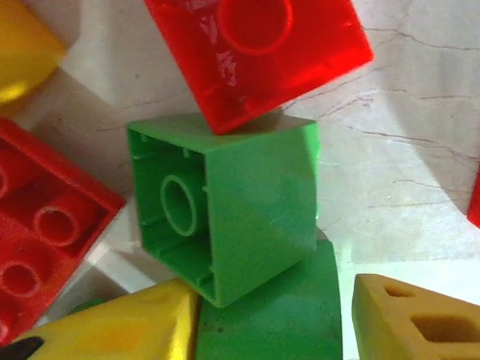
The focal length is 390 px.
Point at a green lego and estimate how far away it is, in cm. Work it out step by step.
Position in the image: (274, 345)
Edges: (200, 311), (340, 311)
Apparent size = 340 − 200 = 140 px
True size ≈ 2.9 cm
Depth = focal length × true size / apparent size = 390 × 2.9 / 140 = 8.1 cm
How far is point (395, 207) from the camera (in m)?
0.100
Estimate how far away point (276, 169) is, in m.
0.075
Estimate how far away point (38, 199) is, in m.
0.081
